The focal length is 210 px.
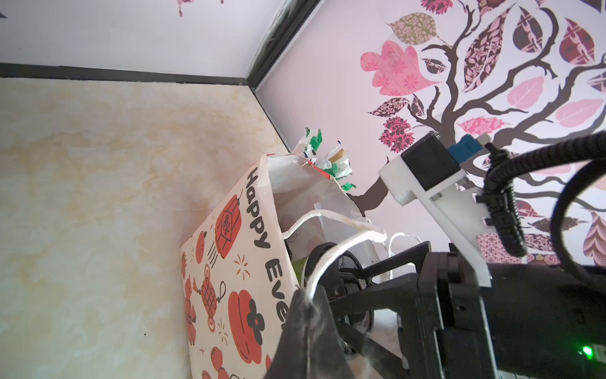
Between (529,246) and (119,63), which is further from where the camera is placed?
(529,246)

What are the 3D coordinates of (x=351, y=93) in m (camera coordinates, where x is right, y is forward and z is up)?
(0.122, 0.579, 0.222)

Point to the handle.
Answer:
[339,248]

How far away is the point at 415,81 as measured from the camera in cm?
50.0

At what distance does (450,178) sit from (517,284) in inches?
2.54

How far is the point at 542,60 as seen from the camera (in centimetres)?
39.2

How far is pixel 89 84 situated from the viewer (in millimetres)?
353

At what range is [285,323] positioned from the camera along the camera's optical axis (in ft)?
0.23

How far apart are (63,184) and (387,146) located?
62.0cm

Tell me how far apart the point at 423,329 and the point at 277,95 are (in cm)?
69.3

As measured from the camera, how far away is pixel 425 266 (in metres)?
0.14

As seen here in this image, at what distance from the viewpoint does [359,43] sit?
0.54 m

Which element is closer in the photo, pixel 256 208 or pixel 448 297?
pixel 448 297

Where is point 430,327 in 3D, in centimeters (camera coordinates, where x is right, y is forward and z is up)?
(6.6, 11.3, -7.4)

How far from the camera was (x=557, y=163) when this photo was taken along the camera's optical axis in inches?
4.39

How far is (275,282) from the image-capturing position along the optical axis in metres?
0.16

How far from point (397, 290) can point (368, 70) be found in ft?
1.76
